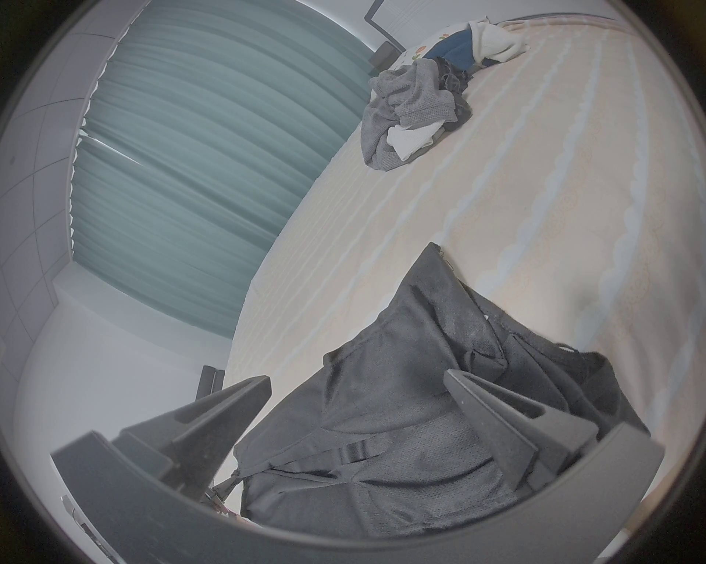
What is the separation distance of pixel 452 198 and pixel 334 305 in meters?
0.216

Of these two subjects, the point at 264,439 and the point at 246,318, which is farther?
the point at 246,318

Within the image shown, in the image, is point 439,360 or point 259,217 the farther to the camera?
point 259,217

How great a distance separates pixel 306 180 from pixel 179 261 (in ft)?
4.844

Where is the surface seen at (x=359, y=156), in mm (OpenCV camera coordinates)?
(22, -428, 574)

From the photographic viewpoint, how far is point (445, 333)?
126mm

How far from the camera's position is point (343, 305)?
26.9cm

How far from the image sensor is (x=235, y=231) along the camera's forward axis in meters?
1.470

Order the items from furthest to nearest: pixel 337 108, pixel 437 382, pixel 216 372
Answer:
pixel 216 372, pixel 337 108, pixel 437 382

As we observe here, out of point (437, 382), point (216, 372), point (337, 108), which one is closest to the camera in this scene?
point (437, 382)

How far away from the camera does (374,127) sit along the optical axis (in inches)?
12.50

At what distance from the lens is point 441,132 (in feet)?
0.816

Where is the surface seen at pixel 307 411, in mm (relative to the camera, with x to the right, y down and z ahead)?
(-57, 163, 211)

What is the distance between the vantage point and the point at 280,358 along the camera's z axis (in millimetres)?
368

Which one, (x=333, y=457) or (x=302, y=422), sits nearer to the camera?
(x=333, y=457)

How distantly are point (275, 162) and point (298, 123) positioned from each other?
0.336 meters

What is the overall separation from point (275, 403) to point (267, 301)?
0.428m

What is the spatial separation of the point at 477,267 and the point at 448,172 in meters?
0.150

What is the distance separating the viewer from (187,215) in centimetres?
126.2

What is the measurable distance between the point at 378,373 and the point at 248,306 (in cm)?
110.6

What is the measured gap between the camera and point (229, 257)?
5.250 ft

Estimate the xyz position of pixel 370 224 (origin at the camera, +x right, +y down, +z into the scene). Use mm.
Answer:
(30, -96, 307)

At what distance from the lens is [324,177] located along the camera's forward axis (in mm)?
923
